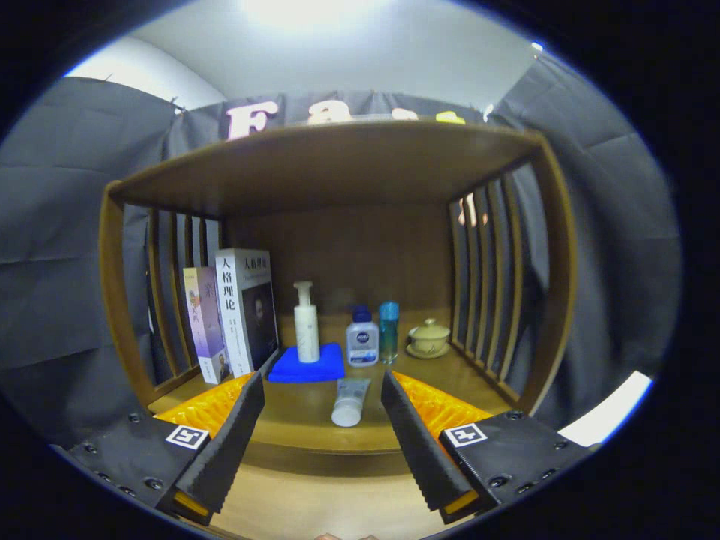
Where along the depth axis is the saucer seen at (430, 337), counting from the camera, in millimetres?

446mm

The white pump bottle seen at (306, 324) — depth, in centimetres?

43.6cm

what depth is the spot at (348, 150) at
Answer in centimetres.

24.4cm

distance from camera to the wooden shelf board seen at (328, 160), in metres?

0.269m

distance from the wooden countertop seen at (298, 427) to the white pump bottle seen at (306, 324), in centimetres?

22.4cm

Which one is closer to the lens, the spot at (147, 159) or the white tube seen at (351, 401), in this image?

the white tube seen at (351, 401)

